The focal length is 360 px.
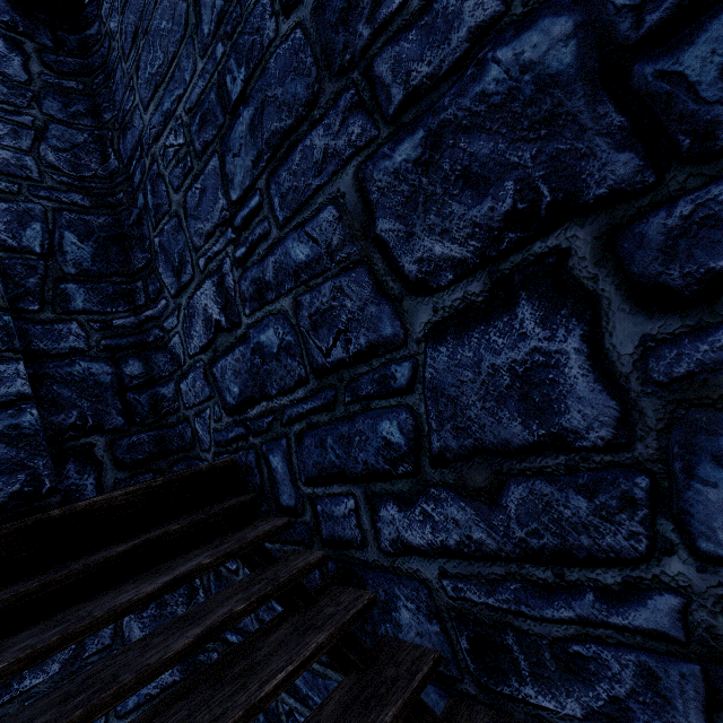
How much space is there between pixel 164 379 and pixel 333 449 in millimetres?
2622

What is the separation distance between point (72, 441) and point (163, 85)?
353cm

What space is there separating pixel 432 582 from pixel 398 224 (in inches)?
73.3

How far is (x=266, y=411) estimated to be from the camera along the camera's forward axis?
2779 mm

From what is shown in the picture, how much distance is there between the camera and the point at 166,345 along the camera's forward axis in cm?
395

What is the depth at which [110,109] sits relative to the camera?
173 inches

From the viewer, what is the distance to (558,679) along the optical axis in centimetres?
151

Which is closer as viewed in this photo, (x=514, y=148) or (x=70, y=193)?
(x=514, y=148)

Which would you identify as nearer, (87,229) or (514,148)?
(514,148)

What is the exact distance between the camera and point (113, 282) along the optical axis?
162 inches

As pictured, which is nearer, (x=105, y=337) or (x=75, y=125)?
(x=105, y=337)

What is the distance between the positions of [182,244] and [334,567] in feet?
10.3

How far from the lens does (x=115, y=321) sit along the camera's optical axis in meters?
4.04

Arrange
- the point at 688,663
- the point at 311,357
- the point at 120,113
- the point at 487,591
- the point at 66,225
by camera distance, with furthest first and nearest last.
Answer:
1. the point at 120,113
2. the point at 66,225
3. the point at 311,357
4. the point at 487,591
5. the point at 688,663

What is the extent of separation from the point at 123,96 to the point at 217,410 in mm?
3854

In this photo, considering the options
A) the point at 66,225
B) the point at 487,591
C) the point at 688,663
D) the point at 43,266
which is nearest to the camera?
the point at 688,663

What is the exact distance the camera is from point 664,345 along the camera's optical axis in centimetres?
119

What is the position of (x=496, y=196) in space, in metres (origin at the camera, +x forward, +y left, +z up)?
(1.50, -0.56, 0.69)

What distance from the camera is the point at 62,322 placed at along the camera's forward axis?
3719 mm

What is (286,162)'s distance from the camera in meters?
2.36

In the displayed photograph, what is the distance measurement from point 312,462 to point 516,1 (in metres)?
2.51

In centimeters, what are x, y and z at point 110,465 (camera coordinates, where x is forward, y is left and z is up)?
(366, 255, -106)

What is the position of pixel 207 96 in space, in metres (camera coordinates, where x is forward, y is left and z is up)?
(2.94, 1.25, 2.16)
